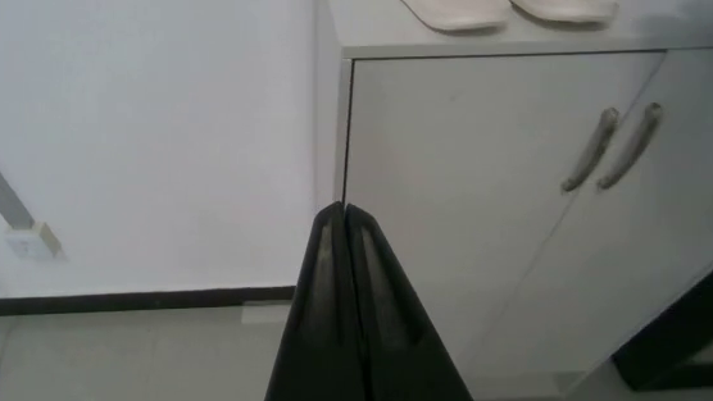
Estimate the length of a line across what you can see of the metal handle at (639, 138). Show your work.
Real size ≈ 8.2 cm
Endpoints: (606, 188), (661, 106)
Size in the image = √((661 - 606)² + (188 - 106)²) = 99 px
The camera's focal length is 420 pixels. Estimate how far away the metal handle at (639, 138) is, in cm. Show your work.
Distance = focal length · real size / size in the image = 420 · 8.2 / 99 = 34.8 cm
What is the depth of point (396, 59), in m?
0.295
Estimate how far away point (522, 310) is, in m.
0.567
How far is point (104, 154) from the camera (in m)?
0.646
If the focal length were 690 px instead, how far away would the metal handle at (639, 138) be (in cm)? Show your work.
Distance = focal length · real size / size in the image = 690 · 8.2 / 99 = 57.2 cm
